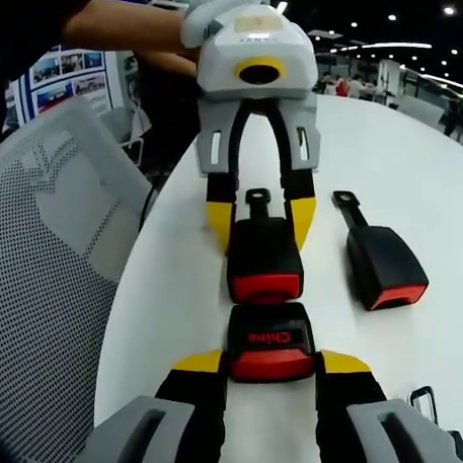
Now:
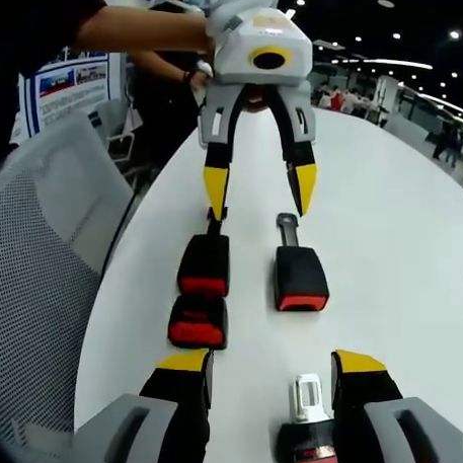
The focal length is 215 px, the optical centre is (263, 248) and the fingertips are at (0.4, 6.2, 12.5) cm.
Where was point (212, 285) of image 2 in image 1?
[278, 284]
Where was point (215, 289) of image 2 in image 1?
[283, 289]
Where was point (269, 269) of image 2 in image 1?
[344, 258]
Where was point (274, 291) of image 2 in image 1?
[356, 285]
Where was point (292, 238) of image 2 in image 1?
[355, 219]
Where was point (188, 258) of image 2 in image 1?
[235, 252]
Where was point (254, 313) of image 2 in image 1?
[338, 319]
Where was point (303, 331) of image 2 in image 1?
[402, 332]
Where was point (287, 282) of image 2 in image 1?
[381, 271]
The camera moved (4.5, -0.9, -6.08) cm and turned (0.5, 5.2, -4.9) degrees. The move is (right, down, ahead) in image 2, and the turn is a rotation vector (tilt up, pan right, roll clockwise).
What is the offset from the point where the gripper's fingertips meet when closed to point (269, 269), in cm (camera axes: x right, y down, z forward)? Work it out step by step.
Match in image 1: (344, 258)
Lens distortion: small
Without the rotation = (344, 258) rotated by (-0.5, -5.2, 4.9) degrees = (321, 265)
Shift in x = 321 - 269 = 52 px
Pixels from centre = 321 - 263 = 58 px
Depth = (focal length * move right - pixels from centre * move ahead) / shift = (215 * 4.5 - 58 * (-6.08)) / 52 = (967.5 - (-352.64)) / 52 = 1320.14 / 52 = 25.4 cm
Right of the camera = (x - centre x) * depth / focal length = (269 - 263) * 25.4 / 215 = 0.7 cm
Down from the camera = (y - centre y) * depth / focal length = (269 - 248) * 25.4 / 215 = 2.5 cm
From the fingertips = (right, down, depth) - fingertips = (0.7, 2.5, 25.4) - (0.4, 6.2, 12.5) = (0.3, -3.7, 12.9) cm
Between the fingers? no
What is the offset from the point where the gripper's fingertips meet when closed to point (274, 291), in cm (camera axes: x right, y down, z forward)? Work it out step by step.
Match in image 1: (356, 285)
Lens distortion: too large to triangulate
Depth by eye: about 22.0 cm
Right of the camera = (x - centre x) * depth / focal length = (274 - 263) * 22.0 / 215 = 1.1 cm
Down from the camera = (y - centre y) * depth / focal length = (291 - 248) * 22.0 / 215 = 4.4 cm
From the fingertips = (right, down, depth) - fingertips = (1.1, 4.4, 22.0) - (0.4, 6.2, 12.5) = (0.7, -1.8, 9.5) cm
Between the fingers? no
